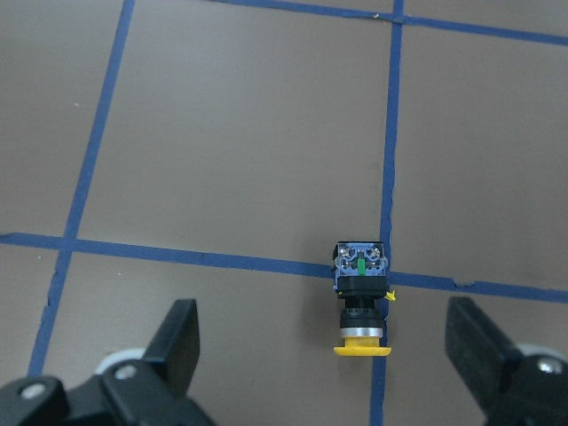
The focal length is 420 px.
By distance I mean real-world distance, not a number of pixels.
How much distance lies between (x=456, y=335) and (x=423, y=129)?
0.811 ft

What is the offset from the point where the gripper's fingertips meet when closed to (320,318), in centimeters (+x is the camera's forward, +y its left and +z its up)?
(14.6, -1.0, -4.0)

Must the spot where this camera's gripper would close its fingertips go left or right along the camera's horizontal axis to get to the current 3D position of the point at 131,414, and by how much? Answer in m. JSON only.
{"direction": "left", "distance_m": 0.043}

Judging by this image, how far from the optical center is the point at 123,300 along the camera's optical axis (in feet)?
0.99

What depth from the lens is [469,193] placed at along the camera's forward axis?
0.34 m

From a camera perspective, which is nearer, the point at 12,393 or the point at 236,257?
the point at 12,393

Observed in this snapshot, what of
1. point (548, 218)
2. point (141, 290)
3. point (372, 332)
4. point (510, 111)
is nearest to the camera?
point (372, 332)

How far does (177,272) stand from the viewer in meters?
0.31

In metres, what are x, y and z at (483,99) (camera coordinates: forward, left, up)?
(0.359, -0.166, 0.097)

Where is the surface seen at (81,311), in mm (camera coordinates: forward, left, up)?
(297, 151, -71)

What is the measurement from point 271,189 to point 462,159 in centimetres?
16.1

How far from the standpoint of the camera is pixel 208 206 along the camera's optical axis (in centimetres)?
32.2

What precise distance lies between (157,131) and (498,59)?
0.997 ft

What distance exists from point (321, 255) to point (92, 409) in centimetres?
23.4

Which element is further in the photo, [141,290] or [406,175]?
[406,175]

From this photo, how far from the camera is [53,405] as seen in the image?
0.303 feet

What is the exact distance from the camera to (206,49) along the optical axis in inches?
14.08

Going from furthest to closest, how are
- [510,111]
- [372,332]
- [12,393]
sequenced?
1. [510,111]
2. [372,332]
3. [12,393]

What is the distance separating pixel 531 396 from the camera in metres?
0.09

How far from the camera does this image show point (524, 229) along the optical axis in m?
0.33

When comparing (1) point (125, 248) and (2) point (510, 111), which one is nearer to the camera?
(1) point (125, 248)

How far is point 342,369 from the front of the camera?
0.973 feet

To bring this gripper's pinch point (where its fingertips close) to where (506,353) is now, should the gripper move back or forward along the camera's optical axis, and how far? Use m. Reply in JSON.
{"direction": "back", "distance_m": 0.051}

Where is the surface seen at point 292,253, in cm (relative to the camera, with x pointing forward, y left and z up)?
(31.6, -0.1, -3.2)

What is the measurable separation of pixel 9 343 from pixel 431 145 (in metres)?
0.35

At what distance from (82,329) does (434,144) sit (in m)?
0.31

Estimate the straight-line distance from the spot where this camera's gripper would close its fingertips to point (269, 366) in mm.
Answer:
155
